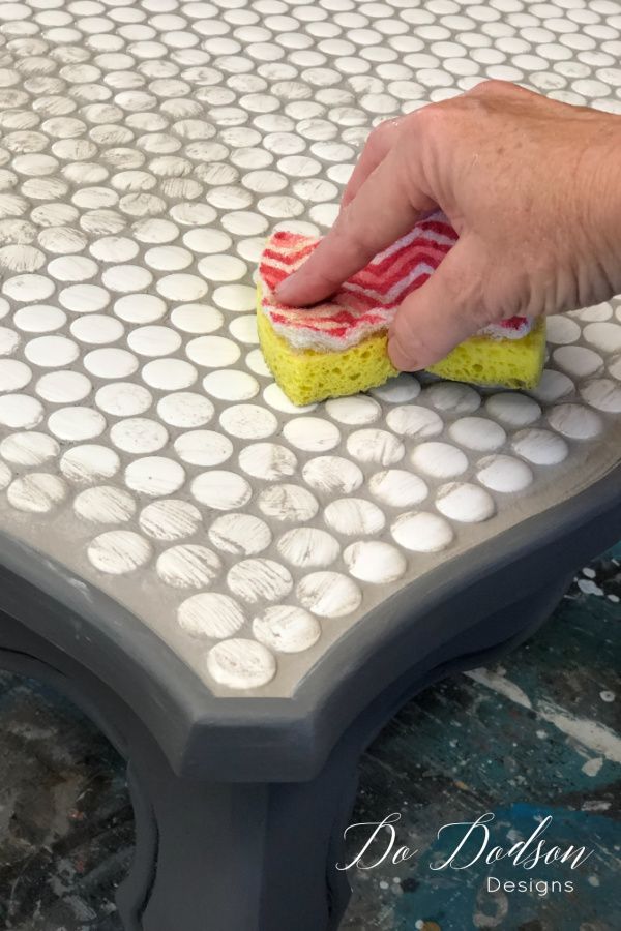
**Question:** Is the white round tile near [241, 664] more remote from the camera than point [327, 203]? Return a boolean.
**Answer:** false

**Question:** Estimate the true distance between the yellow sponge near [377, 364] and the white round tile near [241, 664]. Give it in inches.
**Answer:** 5.7in

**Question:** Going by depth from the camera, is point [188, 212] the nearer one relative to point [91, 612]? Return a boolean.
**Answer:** false

